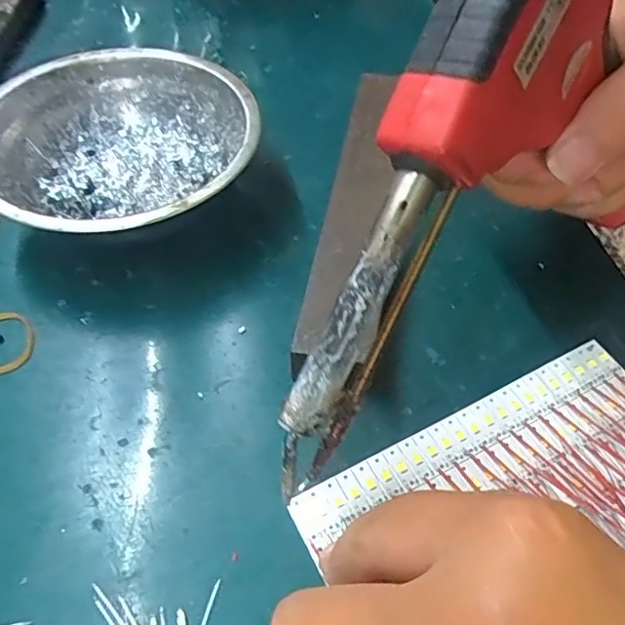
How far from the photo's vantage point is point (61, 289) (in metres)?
0.259

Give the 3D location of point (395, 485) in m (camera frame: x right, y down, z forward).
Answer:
(0.029, 0.061, 0.196)

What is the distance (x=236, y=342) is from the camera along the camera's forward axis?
235 mm

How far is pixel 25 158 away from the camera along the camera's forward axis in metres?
0.280

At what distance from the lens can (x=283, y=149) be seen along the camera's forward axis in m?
0.311

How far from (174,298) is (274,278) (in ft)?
0.147

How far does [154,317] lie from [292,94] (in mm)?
180

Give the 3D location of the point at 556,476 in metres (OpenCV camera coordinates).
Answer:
(0.087, 0.058, 0.196)

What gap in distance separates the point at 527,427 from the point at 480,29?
0.447 feet

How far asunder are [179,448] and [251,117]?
5.95 inches

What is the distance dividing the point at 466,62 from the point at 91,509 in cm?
18.4

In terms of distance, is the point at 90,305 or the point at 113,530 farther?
the point at 90,305

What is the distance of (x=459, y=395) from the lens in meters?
0.219

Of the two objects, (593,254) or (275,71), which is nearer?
(593,254)

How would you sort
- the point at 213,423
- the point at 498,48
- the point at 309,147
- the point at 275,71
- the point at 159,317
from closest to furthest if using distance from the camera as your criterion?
1. the point at 498,48
2. the point at 213,423
3. the point at 159,317
4. the point at 309,147
5. the point at 275,71

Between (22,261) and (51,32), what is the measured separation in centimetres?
20.3

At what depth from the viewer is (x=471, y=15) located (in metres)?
0.153

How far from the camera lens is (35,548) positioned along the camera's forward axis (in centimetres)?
18.8

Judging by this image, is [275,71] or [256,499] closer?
[256,499]

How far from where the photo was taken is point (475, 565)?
0.096 m

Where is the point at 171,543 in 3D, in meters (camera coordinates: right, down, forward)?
(-0.047, 0.077, 0.188)

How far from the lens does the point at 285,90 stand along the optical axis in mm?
354

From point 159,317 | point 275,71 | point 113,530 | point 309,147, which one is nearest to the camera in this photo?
point 113,530
